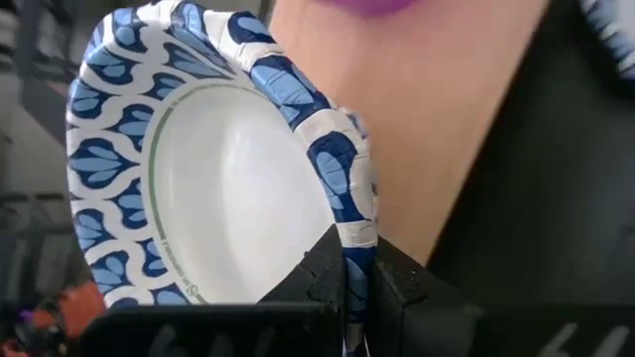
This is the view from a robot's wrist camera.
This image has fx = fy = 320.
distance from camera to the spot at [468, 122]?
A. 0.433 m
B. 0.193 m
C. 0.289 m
B.
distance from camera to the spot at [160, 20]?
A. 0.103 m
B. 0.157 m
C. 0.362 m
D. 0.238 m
A.
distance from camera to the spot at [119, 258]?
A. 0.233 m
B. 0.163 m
B.
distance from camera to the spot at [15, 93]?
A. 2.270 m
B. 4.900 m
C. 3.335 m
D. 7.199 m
C.
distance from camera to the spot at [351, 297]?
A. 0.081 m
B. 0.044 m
A.
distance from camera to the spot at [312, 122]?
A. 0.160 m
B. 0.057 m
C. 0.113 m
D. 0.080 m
D.
